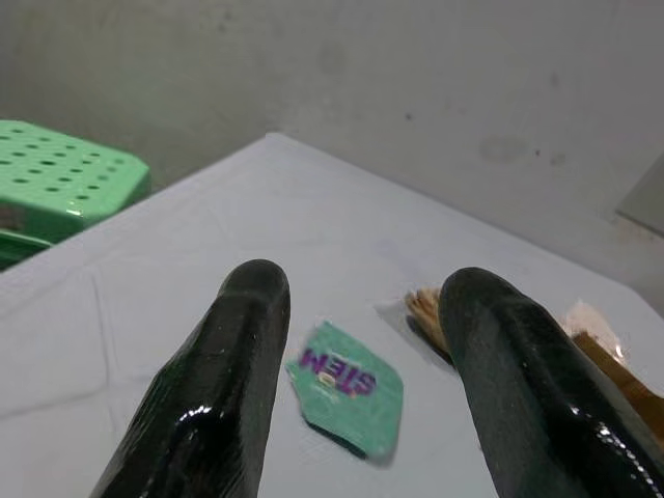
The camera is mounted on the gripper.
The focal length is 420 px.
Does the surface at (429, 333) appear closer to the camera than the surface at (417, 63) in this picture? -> yep
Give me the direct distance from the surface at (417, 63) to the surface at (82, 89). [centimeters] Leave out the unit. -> 67.6
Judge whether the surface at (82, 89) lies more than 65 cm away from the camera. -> yep
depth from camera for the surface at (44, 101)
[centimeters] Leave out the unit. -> 86.1
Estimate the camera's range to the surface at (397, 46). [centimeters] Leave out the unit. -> 81.1
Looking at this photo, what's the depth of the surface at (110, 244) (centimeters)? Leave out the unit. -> 30.3
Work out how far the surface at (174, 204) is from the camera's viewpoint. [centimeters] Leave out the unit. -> 39.3
